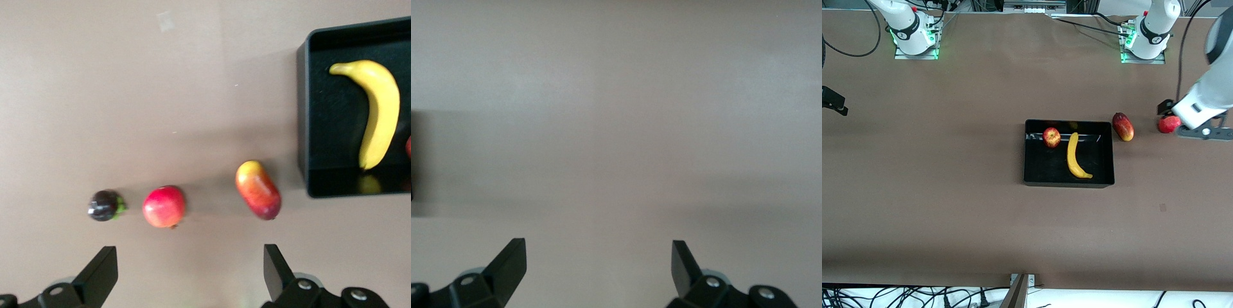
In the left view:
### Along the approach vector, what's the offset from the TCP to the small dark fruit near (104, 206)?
The small dark fruit near (104, 206) lies ahead of the gripper tips, along the gripper axis, by 314 mm.

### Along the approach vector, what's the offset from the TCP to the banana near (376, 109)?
The banana near (376, 109) lies ahead of the gripper tips, along the gripper axis, by 254 mm.

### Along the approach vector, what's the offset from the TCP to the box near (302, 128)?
The box near (302, 128) lies ahead of the gripper tips, along the gripper axis, by 255 mm.

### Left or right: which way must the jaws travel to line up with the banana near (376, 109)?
In the photo, the banana near (376, 109) is found to the right of the gripper.

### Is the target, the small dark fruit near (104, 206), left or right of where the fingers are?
In the photo, the small dark fruit near (104, 206) is found to the left of the gripper.

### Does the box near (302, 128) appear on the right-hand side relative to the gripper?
yes

